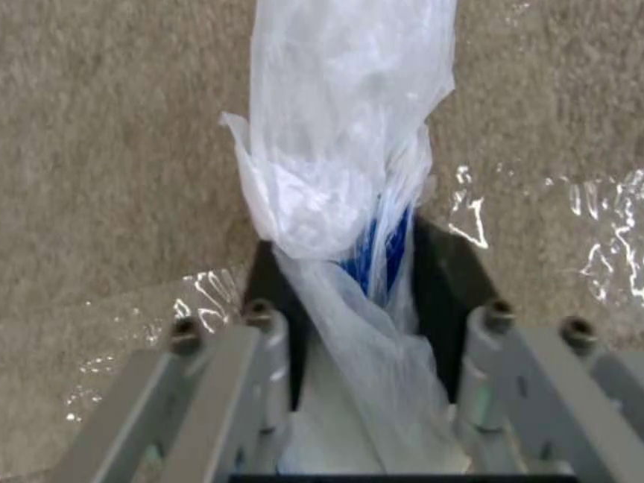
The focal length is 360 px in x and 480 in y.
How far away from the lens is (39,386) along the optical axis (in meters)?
0.131

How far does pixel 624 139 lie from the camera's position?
125 millimetres

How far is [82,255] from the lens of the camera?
0.131 meters

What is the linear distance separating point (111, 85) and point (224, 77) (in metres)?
0.041

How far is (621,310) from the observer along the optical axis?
12.5cm

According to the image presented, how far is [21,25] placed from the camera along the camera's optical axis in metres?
0.132

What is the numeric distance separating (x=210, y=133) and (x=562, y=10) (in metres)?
0.128

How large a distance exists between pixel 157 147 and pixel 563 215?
5.67 inches

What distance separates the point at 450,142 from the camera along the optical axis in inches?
5.03

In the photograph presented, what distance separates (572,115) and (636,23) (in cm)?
3.2

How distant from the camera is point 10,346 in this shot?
0.131 metres

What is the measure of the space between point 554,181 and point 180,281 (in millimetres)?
134

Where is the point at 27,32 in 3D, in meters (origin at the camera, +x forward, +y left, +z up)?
(0.132, 0.106, 0.057)

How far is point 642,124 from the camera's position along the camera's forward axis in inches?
4.92

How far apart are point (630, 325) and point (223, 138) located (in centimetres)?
15.0

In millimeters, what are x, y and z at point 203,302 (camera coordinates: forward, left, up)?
(130, 42, -16)

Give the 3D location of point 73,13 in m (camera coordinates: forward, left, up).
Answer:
(0.131, 0.090, 0.062)

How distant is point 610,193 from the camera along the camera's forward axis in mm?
125
